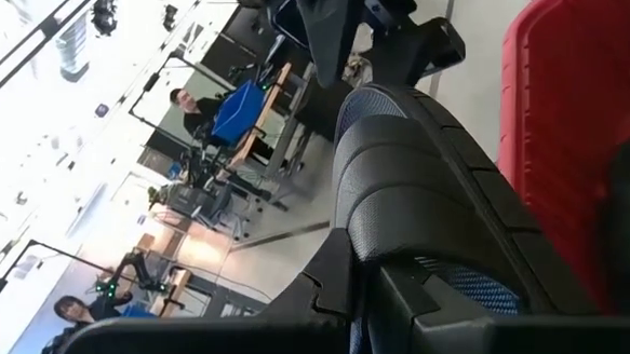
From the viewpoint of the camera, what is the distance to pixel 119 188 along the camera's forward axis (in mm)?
4336

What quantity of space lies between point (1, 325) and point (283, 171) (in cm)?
311.1

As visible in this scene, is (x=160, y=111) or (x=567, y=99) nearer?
(x=567, y=99)

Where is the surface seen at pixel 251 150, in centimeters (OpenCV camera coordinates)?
(-61.1, -25.4, 342.9)

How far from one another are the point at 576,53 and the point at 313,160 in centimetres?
361.9

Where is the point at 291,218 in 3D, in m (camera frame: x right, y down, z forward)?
(-0.245, 0.440, 3.708)

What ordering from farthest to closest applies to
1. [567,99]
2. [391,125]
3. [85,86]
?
[85,86], [567,99], [391,125]

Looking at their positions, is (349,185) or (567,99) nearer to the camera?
(349,185)

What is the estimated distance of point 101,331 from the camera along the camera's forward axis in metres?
0.035

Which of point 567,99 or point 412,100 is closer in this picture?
point 412,100

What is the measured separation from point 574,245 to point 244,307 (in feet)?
9.168

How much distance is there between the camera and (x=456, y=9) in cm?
298.8

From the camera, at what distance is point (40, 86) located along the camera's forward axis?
3.988 metres

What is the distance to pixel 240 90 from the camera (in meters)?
3.446

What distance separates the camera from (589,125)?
347 mm

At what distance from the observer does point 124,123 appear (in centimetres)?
441.0

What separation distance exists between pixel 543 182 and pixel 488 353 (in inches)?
11.94

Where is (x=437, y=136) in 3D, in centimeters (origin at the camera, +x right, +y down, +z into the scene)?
(4.6, -1.5, 13.0)

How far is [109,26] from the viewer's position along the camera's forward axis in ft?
14.138

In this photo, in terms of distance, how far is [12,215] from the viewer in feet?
12.810

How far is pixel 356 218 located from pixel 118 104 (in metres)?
5.012

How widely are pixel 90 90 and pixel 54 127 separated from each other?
23.13 inches

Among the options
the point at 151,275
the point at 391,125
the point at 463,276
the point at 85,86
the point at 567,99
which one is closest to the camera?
the point at 463,276
